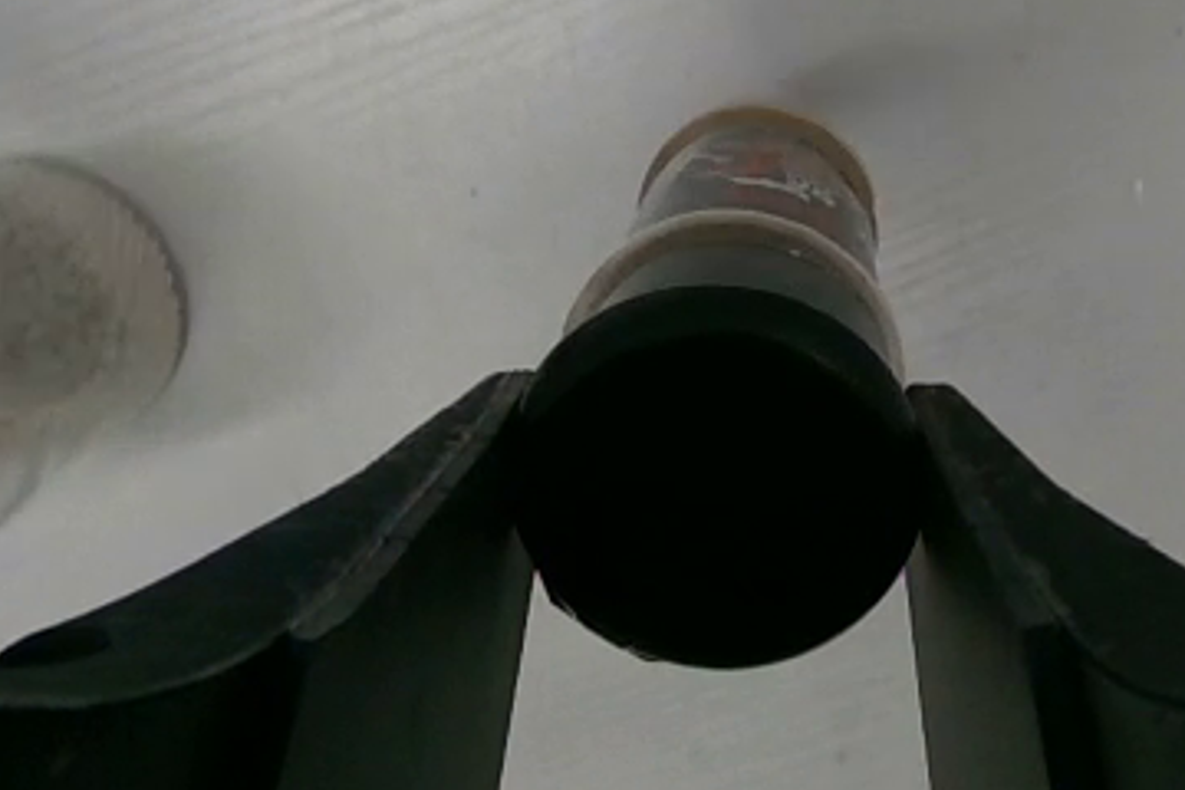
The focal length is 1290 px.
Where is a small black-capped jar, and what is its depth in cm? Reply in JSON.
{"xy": [725, 472], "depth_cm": 11.9}
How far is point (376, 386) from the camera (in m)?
0.29
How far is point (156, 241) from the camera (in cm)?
27.8
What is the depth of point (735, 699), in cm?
30.9
